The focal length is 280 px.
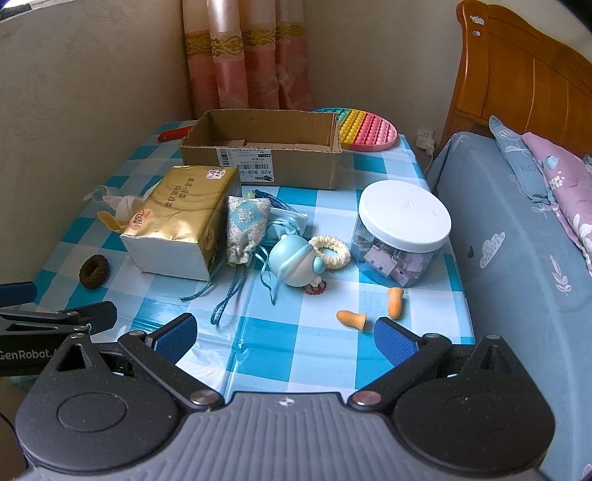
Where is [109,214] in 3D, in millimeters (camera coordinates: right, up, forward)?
(-202, 44, 263)

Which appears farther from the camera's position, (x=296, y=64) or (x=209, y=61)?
(x=296, y=64)

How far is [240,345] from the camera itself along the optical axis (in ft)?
0.754

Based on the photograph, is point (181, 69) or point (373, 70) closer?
point (181, 69)

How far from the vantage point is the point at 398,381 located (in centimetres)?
6.2

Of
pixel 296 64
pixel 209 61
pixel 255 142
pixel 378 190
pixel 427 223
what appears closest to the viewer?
pixel 427 223

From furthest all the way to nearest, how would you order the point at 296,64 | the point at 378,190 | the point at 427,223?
the point at 296,64 → the point at 378,190 → the point at 427,223

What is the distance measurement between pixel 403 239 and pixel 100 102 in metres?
0.512

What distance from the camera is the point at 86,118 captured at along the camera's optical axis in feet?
1.064

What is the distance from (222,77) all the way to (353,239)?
515mm

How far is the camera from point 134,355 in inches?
2.76

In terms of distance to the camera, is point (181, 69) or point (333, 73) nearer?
point (181, 69)

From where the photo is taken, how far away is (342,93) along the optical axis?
3.408ft

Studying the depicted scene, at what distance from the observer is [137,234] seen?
24.0 cm

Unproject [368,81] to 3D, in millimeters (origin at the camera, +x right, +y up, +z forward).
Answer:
(342, 736, 973)

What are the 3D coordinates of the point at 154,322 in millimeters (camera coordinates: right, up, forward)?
(-131, -67, 242)

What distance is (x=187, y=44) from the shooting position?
0.518 m

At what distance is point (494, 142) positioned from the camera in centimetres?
81.2

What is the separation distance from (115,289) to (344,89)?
3.780ft

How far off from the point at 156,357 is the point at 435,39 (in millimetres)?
1300

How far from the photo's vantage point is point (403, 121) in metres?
1.078

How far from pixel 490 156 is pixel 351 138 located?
0.653 m

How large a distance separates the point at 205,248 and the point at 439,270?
25.5 centimetres
